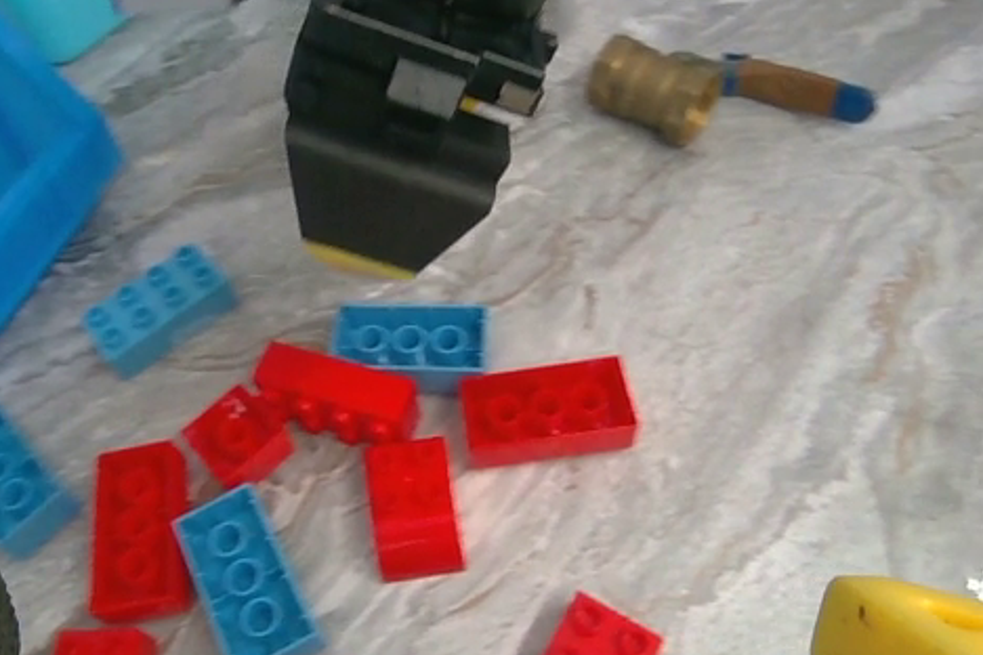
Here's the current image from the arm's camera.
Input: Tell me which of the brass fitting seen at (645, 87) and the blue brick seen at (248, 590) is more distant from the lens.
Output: It's the brass fitting.
